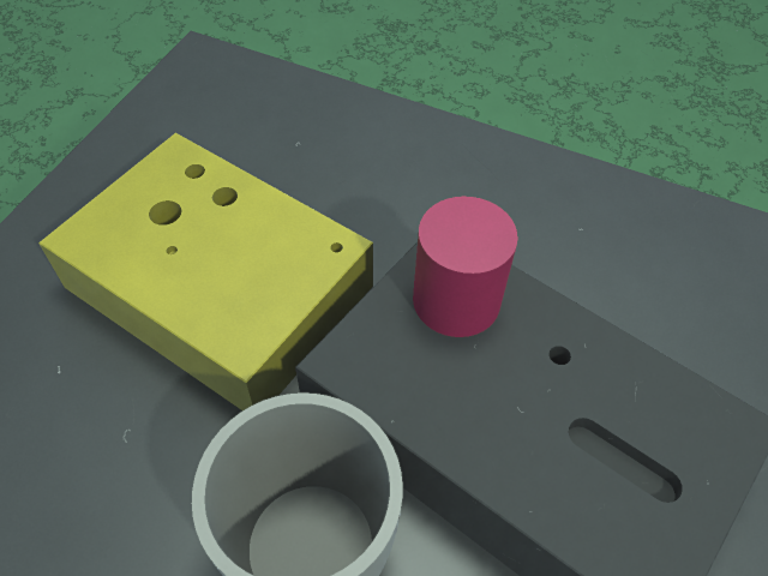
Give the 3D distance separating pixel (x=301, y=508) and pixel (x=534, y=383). 0.094m
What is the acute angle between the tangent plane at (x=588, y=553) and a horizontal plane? 0°
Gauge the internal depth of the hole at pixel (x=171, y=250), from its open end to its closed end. 0.003m
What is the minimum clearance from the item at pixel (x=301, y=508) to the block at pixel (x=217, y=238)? 0.025m
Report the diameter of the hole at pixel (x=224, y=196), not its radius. 0.011m
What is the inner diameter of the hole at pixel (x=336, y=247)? 0.005m
